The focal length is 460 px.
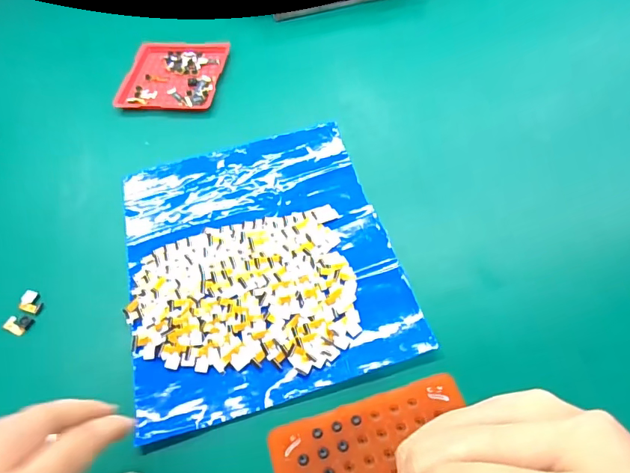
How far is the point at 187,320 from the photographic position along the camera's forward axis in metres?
0.32

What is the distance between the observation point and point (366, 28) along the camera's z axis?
0.50 m

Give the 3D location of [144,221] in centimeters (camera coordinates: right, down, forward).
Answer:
(-14.0, -1.2, 38.0)

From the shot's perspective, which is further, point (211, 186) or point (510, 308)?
point (211, 186)

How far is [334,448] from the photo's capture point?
0.659 ft

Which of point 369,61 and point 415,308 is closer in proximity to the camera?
point 415,308

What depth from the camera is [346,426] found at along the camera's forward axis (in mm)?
205

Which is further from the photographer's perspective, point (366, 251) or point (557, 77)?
point (557, 77)

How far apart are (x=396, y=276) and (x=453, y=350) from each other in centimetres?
6.5

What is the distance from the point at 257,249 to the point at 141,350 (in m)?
0.11

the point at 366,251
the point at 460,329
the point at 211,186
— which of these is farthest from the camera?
the point at 211,186

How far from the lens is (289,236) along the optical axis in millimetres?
356

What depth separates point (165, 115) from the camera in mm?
452

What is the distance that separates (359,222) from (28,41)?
1.531 feet

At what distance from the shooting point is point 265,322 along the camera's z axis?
31.8 cm

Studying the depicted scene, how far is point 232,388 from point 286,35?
0.38m

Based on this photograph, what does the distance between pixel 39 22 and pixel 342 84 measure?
0.40 metres

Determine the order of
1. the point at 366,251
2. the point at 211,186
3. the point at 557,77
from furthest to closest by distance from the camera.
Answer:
the point at 557,77, the point at 211,186, the point at 366,251

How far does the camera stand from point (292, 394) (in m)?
0.29

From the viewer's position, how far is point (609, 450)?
11.3 centimetres

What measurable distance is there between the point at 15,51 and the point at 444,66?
18.98 inches

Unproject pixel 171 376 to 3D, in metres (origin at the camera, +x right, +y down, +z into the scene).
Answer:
(-0.094, 0.092, 0.304)

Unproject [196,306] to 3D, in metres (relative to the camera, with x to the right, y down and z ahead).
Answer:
(-0.084, 0.050, 0.328)
